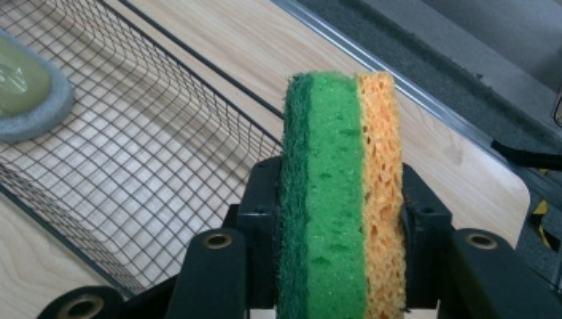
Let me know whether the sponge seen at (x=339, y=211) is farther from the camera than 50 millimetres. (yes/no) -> Yes
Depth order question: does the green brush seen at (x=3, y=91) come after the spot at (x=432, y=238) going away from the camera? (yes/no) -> Yes
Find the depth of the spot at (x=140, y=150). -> Its depth is about 32 centimetres.
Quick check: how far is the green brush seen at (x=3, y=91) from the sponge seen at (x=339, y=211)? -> Close to 31 centimetres.
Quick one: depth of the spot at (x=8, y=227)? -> Maybe 28 centimetres.
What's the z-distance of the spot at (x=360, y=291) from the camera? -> That's 7 centimetres.
